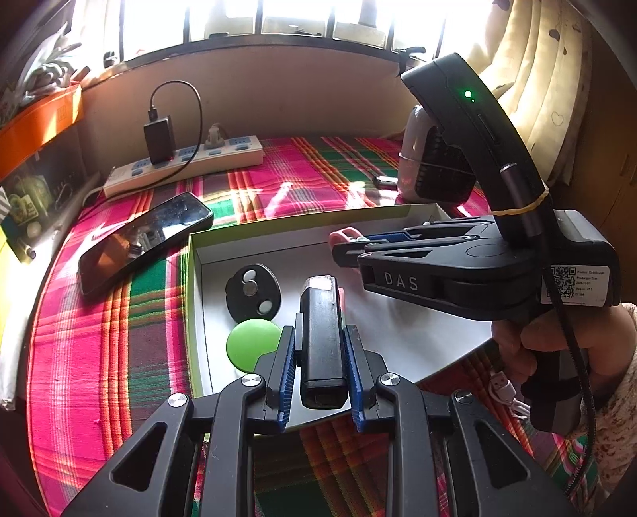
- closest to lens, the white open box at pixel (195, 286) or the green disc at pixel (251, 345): the green disc
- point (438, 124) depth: 74mm
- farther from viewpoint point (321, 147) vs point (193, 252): point (321, 147)
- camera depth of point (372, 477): 104mm
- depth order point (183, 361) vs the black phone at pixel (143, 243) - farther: the black phone at pixel (143, 243)
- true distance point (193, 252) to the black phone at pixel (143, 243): 78mm
